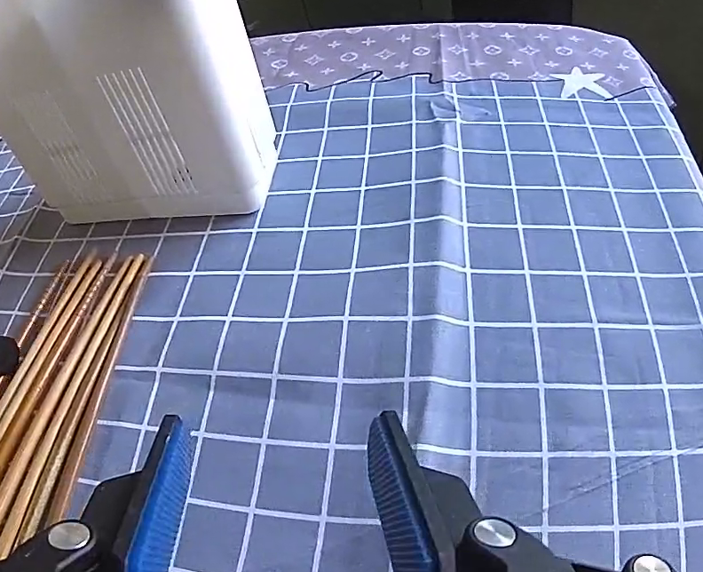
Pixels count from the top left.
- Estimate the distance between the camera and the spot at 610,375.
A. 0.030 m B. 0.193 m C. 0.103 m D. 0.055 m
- B. 0.193 m
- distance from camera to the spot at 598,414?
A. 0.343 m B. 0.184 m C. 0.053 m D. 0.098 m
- B. 0.184 m
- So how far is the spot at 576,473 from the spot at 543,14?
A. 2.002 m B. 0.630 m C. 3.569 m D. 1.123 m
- D. 1.123 m
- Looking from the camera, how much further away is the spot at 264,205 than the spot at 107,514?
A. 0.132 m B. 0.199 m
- B. 0.199 m
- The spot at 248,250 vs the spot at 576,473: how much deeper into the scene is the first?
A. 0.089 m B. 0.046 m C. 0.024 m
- A. 0.089 m
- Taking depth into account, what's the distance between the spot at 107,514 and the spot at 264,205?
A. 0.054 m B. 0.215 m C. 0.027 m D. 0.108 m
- B. 0.215 m
